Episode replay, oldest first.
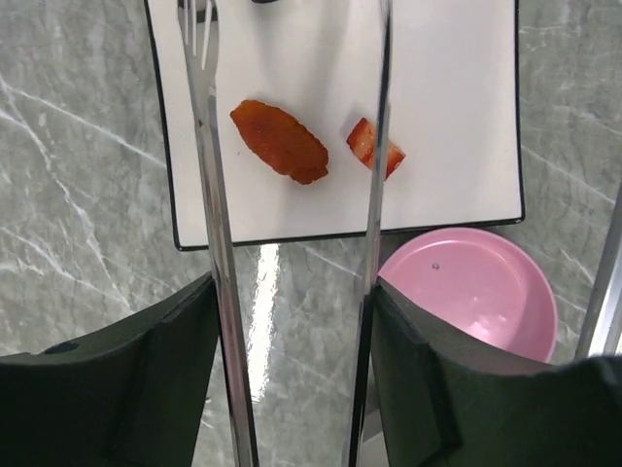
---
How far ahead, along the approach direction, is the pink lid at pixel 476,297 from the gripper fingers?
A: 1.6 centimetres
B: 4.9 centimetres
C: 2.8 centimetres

B

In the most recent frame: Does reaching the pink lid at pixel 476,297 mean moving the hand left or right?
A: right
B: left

A

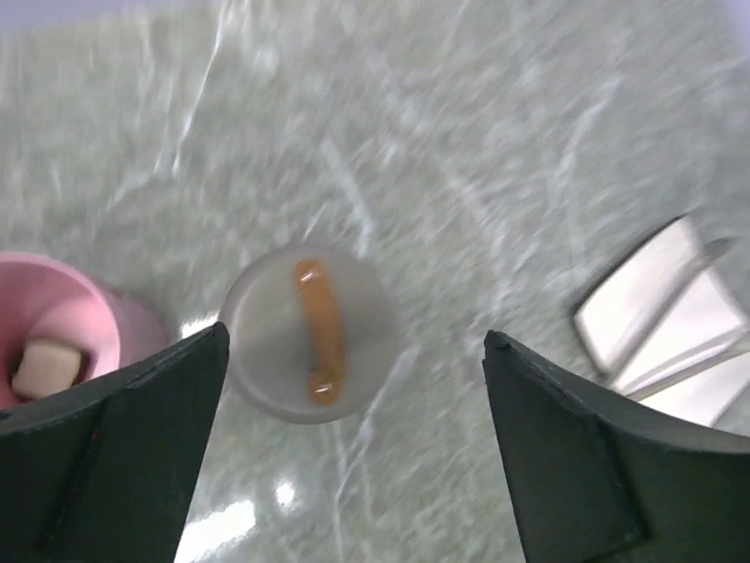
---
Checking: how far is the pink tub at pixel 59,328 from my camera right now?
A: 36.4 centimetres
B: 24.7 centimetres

A

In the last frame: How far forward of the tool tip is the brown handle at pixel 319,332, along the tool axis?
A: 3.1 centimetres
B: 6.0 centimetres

B

